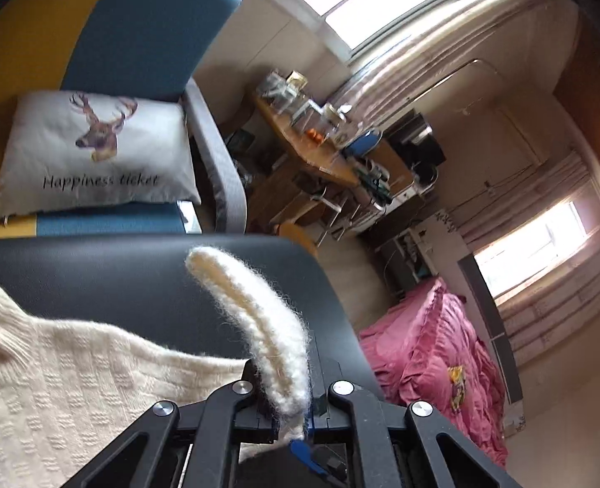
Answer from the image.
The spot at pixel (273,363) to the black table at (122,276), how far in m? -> 0.274 meters
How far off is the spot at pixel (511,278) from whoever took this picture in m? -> 2.031 meters
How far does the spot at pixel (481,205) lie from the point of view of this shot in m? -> 2.226 meters
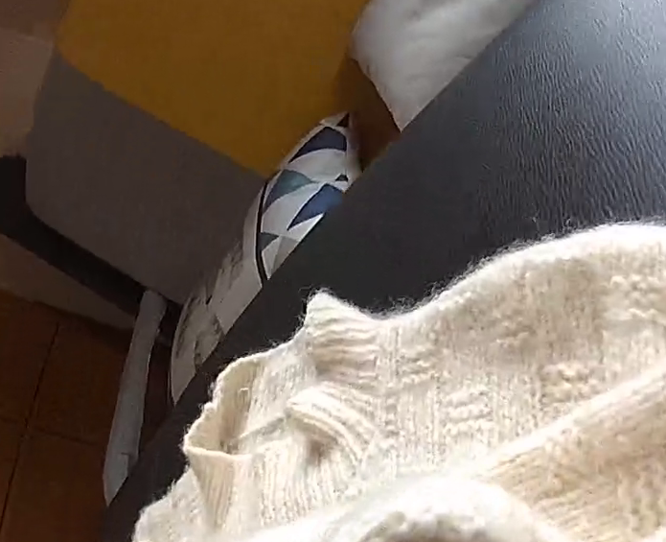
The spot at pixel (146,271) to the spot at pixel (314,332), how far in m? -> 1.006 meters
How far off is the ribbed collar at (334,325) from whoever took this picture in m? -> 0.205 meters
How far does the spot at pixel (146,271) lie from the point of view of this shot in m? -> 1.144 meters
